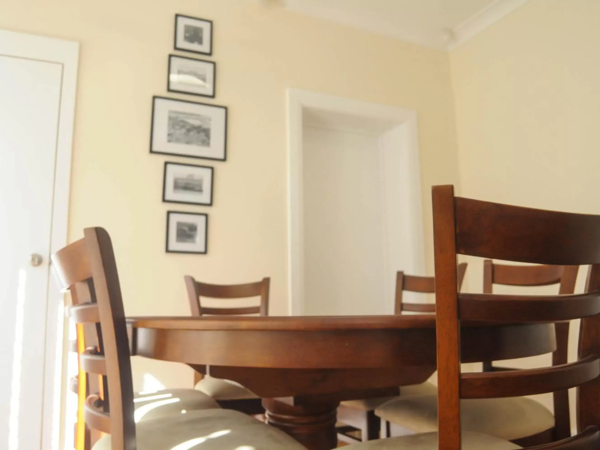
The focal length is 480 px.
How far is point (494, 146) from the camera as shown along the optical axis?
3448 mm

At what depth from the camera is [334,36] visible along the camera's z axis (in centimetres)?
344

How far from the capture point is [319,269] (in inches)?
134

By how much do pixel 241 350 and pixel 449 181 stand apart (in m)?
3.08

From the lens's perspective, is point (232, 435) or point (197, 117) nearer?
point (232, 435)

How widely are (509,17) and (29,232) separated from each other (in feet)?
10.9

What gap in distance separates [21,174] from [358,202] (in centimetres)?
220

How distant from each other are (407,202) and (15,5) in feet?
8.80

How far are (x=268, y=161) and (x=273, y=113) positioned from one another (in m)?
0.33

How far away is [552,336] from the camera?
3.59 feet

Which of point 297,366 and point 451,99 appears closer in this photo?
point 297,366

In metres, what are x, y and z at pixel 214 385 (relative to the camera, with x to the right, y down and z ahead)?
(-0.34, 0.65, 1.94)

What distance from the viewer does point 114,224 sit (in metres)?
2.62

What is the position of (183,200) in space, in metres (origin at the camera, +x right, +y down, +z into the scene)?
(-0.67, -0.14, 2.80)

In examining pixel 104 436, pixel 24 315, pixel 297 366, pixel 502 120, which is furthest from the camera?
pixel 502 120

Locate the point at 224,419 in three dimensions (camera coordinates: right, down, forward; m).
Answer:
(-0.18, 0.47, 1.17)

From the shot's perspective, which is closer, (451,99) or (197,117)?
(197,117)

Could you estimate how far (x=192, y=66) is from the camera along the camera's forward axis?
9.66 ft

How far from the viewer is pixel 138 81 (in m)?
2.81

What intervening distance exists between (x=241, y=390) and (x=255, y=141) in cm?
165

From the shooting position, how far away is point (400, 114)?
356 centimetres

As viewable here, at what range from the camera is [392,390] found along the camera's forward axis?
158cm

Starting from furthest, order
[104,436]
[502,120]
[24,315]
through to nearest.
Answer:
[502,120], [24,315], [104,436]
